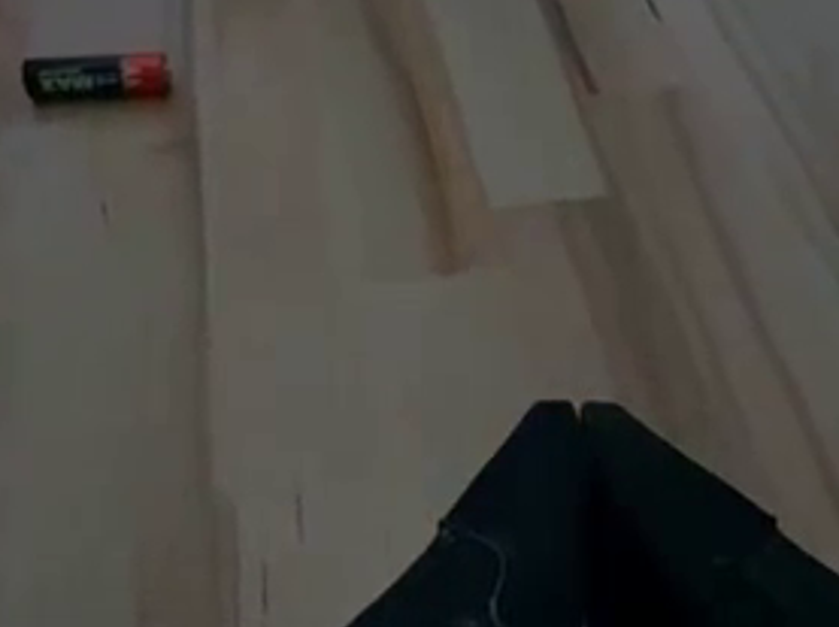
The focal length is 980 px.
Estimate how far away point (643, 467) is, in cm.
8.6
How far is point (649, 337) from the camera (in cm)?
29.7
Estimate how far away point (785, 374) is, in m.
0.290
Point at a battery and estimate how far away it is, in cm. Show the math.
Location: (68, 77)
Endpoints: (26, 82), (168, 75)
Apparent span = sqrt((168 - 26)^2 + (82 - 75)^2) = 142 px
Real span: about 4.9 cm
Depth = focal length * real span / apparent span = 980 * 4.9 / 142 = 33.8 cm
